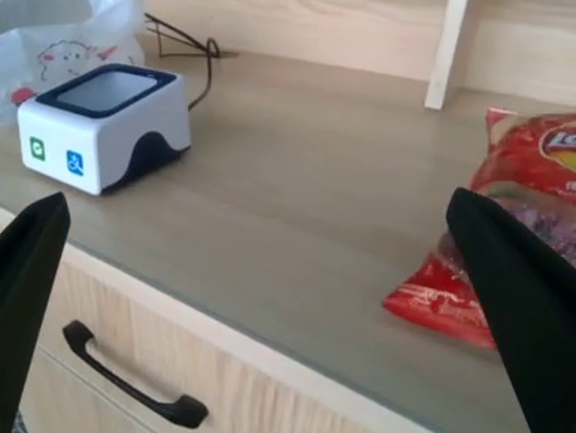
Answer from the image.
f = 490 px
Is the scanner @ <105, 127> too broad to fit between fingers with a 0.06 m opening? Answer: yes
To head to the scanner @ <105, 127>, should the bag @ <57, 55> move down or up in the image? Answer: down
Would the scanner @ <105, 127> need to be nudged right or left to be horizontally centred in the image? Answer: right
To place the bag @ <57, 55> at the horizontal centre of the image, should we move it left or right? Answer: right
